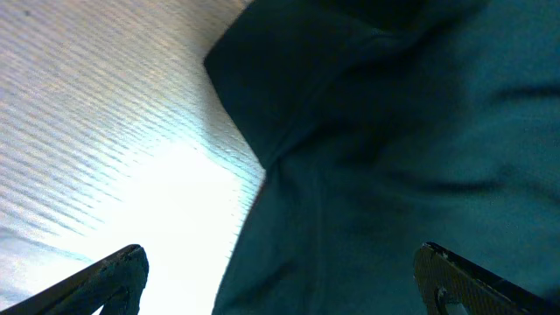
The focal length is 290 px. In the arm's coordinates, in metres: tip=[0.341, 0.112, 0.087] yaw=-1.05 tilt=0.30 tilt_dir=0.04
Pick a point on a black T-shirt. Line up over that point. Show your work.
Black T-shirt: pixel (389, 96)
Spot straight below the gripper: (260, 180)
Gap right in the image ≈ 0.086 m
Gap up in the image ≈ 0.056 m
Image right, in the arm's axes = (cos(yaw), sin(yaw)) = (cos(-1.05), sin(-1.05)) = (0.498, -0.867)
Image up, in the arm's axes = (-sin(yaw), cos(yaw)) = (0.867, 0.498)
Move = gap right × image right + gap up × image up = 0.086 × (0.498, -0.867) + 0.056 × (0.867, 0.498) = (0.091, -0.047) m
New position = tip + move = (0.341, 0.112) + (0.091, -0.047) = (0.432, 0.065) m
Distance to move = √(0.091² + (-0.047)²) = 0.102 m
Lined up already (within 0.02 m)? 0.102 ≥ 0.02, so no
